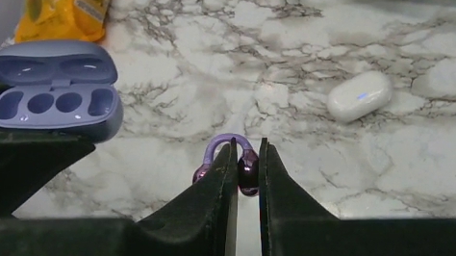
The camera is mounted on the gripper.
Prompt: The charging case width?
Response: Just about 5.7 centimeters.

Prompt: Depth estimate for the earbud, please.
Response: Roughly 14.5 centimeters.

